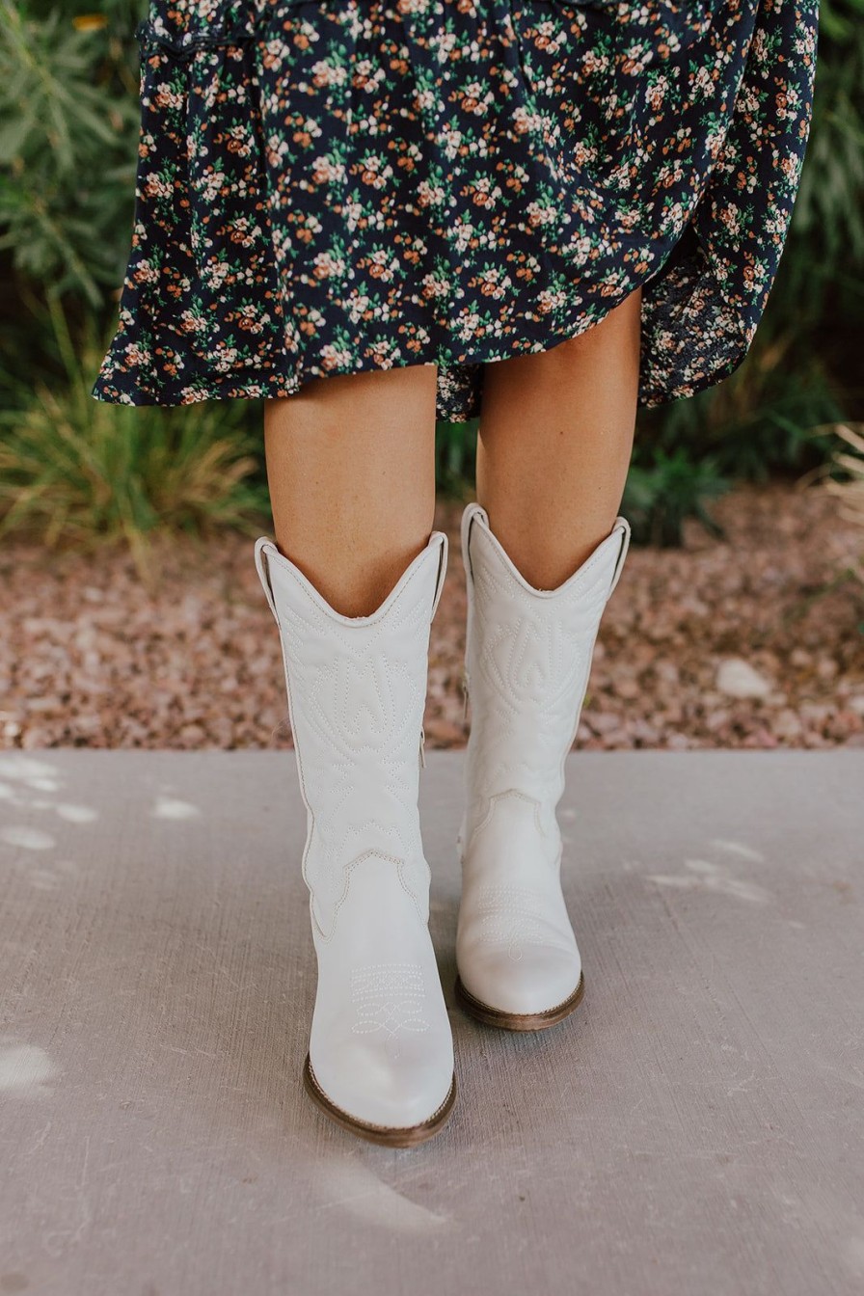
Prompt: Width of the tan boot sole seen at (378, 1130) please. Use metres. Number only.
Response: 0.085

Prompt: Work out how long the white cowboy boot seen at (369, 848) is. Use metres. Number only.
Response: 0.394

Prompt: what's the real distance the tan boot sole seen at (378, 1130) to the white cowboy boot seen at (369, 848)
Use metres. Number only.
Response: 0.176

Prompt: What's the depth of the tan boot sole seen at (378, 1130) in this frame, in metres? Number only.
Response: 0.948

